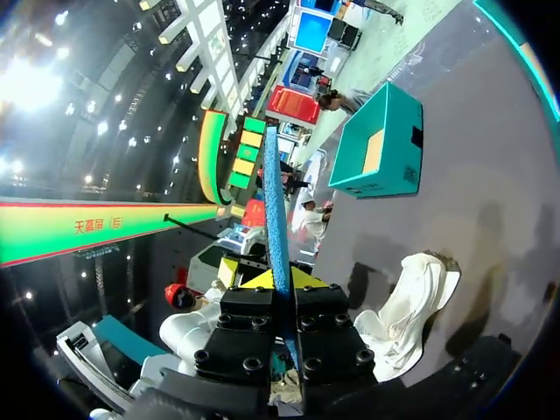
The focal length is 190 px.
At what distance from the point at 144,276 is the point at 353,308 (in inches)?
340.46

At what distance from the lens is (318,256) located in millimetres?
989

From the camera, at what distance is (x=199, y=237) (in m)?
7.315

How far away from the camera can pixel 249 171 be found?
7798 millimetres

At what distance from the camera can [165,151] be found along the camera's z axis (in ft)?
18.936

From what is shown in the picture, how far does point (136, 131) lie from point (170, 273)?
568.9 centimetres

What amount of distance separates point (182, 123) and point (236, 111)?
272.7cm

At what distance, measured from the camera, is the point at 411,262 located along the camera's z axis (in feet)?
0.750

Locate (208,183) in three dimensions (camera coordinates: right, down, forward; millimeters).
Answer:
(-3329, -812, 7707)

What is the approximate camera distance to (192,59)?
4.330 m

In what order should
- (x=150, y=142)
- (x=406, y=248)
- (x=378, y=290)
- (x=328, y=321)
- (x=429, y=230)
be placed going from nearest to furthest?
1. (x=328, y=321)
2. (x=429, y=230)
3. (x=406, y=248)
4. (x=378, y=290)
5. (x=150, y=142)

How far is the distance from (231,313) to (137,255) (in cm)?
808.8

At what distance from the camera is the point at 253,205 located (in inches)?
301.06

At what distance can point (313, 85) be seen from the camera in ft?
22.126

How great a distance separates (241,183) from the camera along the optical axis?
25.840ft

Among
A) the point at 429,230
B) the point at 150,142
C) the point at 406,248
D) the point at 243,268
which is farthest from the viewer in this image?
the point at 150,142

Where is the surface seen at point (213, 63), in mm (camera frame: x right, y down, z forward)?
(-2696, -5244, 5219)

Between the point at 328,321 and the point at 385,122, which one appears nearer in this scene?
the point at 328,321

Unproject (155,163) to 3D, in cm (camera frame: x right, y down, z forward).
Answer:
(-469.0, -140.1, 548.2)

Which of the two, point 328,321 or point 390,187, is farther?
point 390,187

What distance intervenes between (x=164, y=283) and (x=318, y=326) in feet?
28.277

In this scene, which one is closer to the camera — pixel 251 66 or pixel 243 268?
pixel 243 268

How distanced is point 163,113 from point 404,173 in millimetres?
6956
